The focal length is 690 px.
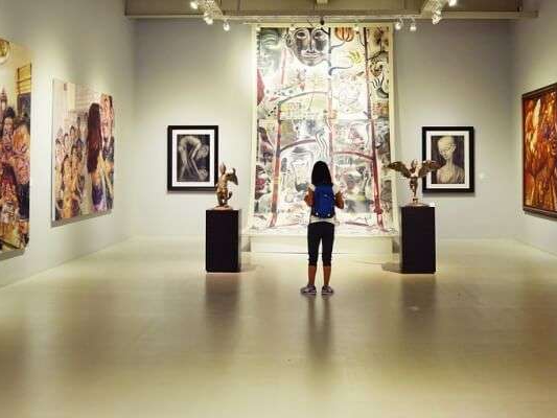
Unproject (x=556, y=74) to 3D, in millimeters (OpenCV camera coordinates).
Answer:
(6248, -3019, 15253)

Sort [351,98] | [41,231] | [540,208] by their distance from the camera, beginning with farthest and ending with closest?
1. [351,98]
2. [540,208]
3. [41,231]

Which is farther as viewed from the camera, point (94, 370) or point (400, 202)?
point (400, 202)

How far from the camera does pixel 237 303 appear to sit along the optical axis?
9.99m

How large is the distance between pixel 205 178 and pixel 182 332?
11873mm

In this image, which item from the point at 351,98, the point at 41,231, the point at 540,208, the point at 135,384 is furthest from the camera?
the point at 351,98

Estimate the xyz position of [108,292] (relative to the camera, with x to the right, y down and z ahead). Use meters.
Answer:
(-2.71, 1.32, 10.98)

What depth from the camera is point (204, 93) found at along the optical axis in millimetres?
19810

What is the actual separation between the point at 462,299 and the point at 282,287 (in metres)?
2.91

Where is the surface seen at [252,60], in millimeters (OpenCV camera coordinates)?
(-744, -4251, 19587)

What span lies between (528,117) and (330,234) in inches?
366

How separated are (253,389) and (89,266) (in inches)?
341

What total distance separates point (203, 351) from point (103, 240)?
34.3ft

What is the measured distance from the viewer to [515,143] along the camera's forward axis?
1890cm

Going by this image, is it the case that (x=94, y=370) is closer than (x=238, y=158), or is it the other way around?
(x=94, y=370)

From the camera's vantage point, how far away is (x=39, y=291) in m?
11.1

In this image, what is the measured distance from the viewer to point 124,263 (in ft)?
46.9

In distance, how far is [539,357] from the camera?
6.93 meters

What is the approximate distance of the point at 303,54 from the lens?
19.6 meters

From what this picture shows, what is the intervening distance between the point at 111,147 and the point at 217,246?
5.66 metres

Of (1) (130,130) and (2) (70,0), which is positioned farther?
(1) (130,130)

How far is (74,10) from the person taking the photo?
48.4 feet

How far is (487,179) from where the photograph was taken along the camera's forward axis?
1936 centimetres
